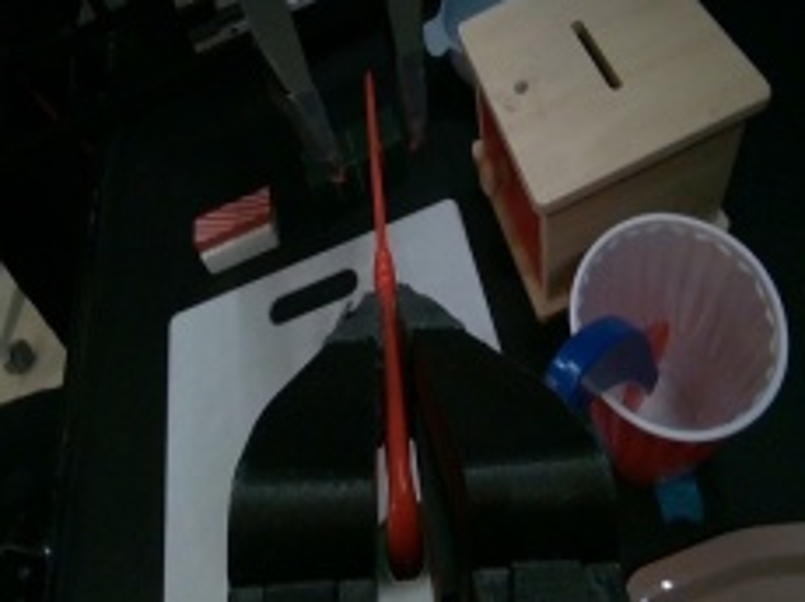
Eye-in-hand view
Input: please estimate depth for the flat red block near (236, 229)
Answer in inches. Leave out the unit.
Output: 20.3
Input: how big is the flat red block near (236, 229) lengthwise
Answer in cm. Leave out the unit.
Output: 7.4
